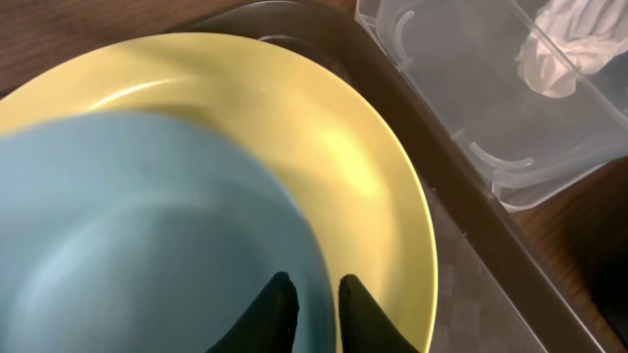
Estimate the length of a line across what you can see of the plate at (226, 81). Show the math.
Actual size ~ 16.3 cm
Opposite edges: (80, 57), (434, 241)
Apparent size = sqrt((434 - 80)**2 + (241 - 57)**2) = 399 px
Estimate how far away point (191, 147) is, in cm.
13.9
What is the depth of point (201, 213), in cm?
13.5
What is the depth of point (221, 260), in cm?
12.9
